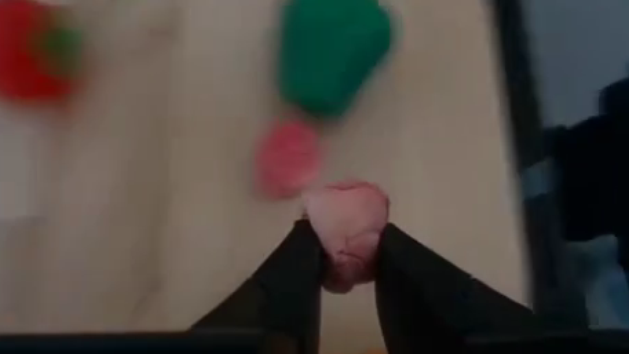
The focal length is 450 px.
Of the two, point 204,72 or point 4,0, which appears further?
point 204,72

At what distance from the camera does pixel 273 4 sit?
20.8 centimetres

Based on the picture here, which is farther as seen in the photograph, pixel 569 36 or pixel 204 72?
pixel 569 36

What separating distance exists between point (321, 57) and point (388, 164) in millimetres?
58

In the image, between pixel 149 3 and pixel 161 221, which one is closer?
pixel 161 221

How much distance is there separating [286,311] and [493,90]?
0.613 ft

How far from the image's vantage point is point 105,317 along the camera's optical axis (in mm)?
160

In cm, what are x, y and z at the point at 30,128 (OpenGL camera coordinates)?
(-11.2, 1.9, -17.3)

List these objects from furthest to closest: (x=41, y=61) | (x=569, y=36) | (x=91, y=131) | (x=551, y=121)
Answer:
1. (x=569, y=36)
2. (x=551, y=121)
3. (x=91, y=131)
4. (x=41, y=61)

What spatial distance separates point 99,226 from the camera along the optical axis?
0.550 feet

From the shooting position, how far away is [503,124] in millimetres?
211

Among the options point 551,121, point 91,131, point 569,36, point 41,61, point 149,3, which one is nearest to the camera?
point 41,61

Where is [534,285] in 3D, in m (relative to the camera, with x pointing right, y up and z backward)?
(0.094, -0.046, -0.192)

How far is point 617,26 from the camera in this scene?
1405 millimetres

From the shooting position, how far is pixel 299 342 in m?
0.061

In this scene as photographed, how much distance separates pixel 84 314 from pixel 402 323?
12.9 centimetres

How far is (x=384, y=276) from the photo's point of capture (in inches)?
3.51

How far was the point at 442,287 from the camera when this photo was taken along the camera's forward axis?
72 mm

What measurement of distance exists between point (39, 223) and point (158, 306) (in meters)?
0.055

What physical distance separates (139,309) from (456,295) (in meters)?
0.131

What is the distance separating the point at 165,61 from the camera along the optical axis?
0.190 m

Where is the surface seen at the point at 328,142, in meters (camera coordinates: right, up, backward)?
(0.006, 0.015, -0.193)

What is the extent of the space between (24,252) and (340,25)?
0.469ft
